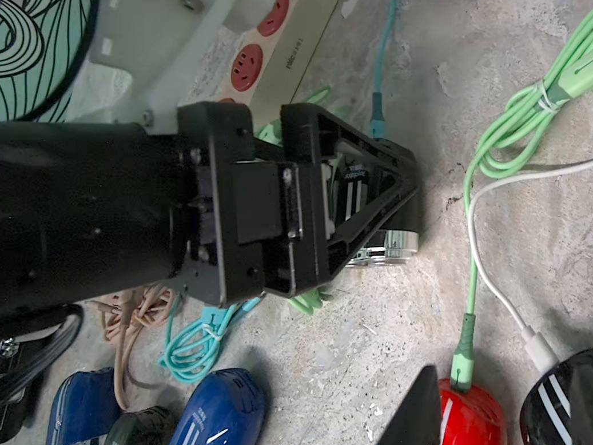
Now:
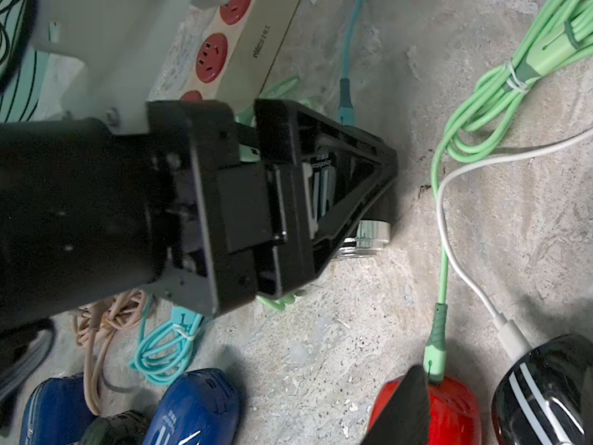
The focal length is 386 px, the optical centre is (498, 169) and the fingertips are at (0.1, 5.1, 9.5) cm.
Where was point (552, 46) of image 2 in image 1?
[584, 70]
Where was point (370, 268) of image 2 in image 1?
[397, 276]
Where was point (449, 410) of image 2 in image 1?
[477, 418]
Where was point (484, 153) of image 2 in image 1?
[513, 170]
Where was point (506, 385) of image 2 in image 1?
[535, 396]
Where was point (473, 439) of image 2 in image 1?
out of view
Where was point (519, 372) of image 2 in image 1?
[548, 383]
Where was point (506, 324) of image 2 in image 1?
[534, 336]
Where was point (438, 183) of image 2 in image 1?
[469, 197]
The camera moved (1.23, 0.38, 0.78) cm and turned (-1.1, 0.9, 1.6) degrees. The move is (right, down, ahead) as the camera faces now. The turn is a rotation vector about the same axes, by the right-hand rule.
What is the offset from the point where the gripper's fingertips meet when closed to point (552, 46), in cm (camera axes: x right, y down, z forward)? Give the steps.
Match in image 1: (584, 70)
Lens distortion: small
With the camera's turn undone = (584, 70) rotated by (1.1, -0.9, -1.6) degrees = (575, 60)
Shift in x = 575 - 552 = 23 px
Pixels from centre = 575 - 498 = 77 px
Depth = (focal length × move right - pixels from centre × move ahead) / shift = (386 × 1.23 - 77 × 0.78) / 23 = (474.78 - 60.06) / 23 = 414.72 / 23 = 18.0 cm
Right of the camera ≈ 2.5 cm
Down from the camera ≈ -5.3 cm
Offset = (right, down, depth) - fingertips = (2.5, -5.3, 18.0) - (0.1, 5.1, 9.5) = (2.4, -10.4, 8.5) cm
If I closed now, would that point be between the fingertips? no
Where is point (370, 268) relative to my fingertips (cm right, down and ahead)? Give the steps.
Match in image 1: (397, 276)
Lens distortion: small
With the camera's turn undone = (397, 276) rotated by (1.1, -0.9, -1.6) degrees = (394, 271)
Shift in x = 394 - 370 = 24 px
Pixels from centre = 394 - 498 = -104 px
Depth = (focal length × move right - pixels from centre × move ahead) / shift = (386 × 1.23 - (-104) × 0.78) / 24 = (474.78 - (-81.12)) / 24 = 555.9 / 24 = 23.2 cm
Right of the camera ≈ -7.7 cm
Down from the camera ≈ 5.6 cm
Offset = (right, down, depth) - fingertips = (-7.7, 5.6, 23.2) - (0.1, 5.1, 9.5) = (-7.8, 0.5, 13.7) cm
If I closed now, would that point be between the fingertips? no
